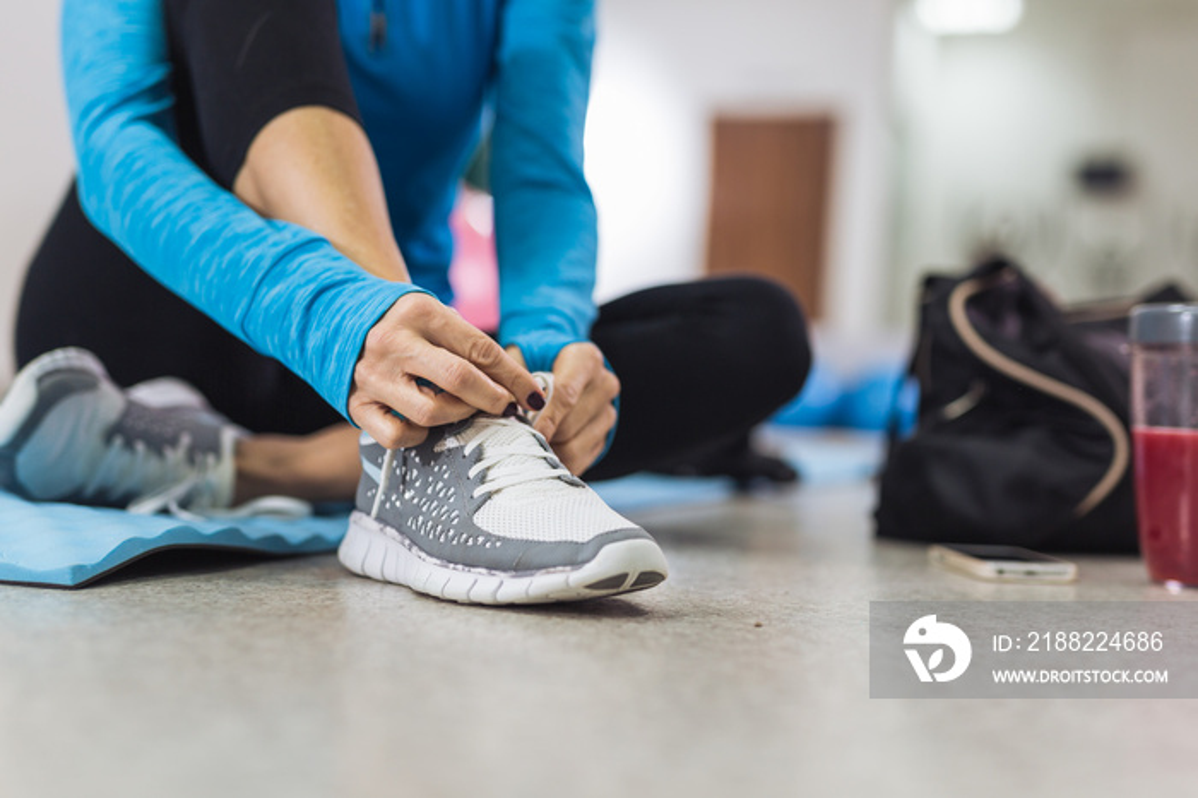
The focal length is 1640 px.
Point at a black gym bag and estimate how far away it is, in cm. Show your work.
Location: (1015, 420)
Endpoints: (1005, 543), (1026, 276)
Apparent size = sqrt((1026 - 1005)^2 + (543 - 276)^2) = 268 px
Real size ≈ 25.5 cm
Distance from the camera = focal length * real size / apparent size = 1640 * 25.5 / 268 = 156.0 cm
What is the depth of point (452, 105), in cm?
146.8
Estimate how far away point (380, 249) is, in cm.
117.2
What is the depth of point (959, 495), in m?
1.534
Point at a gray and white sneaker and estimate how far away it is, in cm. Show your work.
Location: (490, 523)
Endpoints: (360, 495), (664, 557)
Apparent size = sqrt((664 - 360)^2 + (557 - 495)^2) = 310 px
Real size ≈ 21.1 cm
Distance from the camera = focal length * real size / apparent size = 1640 * 21.1 / 310 = 111.6 cm
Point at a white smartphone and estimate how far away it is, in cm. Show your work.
Location: (1003, 564)
Endpoints: (928, 553), (1077, 572)
Apparent size = sqrt((1077 - 928)^2 + (572 - 553)^2) = 150 px
Real size ≈ 12.4 cm
Distance from the camera = focal length * real size / apparent size = 1640 * 12.4 / 150 = 135.6 cm
